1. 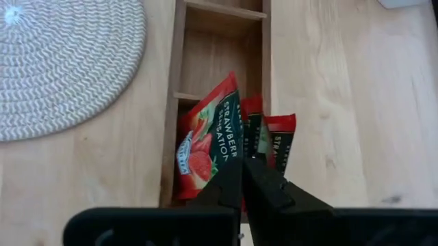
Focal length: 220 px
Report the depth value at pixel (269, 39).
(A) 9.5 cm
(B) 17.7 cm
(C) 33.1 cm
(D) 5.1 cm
B
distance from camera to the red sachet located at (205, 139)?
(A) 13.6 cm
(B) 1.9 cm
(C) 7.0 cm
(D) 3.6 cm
A
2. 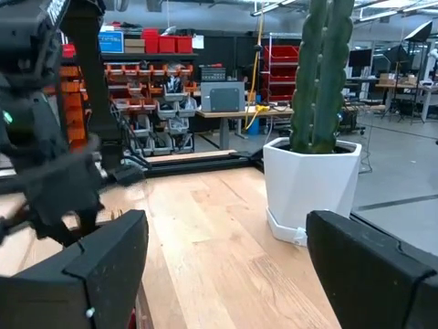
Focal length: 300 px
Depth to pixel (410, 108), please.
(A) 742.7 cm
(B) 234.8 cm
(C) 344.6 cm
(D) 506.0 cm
D
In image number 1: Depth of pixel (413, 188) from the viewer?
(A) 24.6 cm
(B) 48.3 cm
A
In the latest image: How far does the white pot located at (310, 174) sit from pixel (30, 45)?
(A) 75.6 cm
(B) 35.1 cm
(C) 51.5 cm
B
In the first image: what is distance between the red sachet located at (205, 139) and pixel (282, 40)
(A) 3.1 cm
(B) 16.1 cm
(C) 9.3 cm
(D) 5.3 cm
B
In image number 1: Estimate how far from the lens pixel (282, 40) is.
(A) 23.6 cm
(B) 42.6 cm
A
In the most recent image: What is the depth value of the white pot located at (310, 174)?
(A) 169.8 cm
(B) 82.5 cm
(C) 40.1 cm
C
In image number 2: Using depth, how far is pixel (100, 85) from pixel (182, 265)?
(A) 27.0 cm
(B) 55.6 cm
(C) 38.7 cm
C
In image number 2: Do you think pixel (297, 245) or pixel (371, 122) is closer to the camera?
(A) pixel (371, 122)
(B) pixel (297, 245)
B
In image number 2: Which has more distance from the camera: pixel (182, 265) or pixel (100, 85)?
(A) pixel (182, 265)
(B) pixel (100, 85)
B
